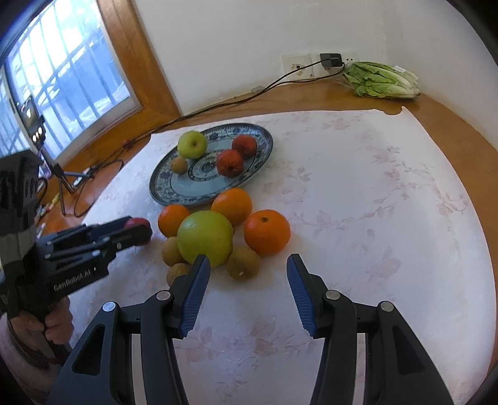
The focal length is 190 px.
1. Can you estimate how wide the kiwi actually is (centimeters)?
2.3
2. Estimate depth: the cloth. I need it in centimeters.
14.5
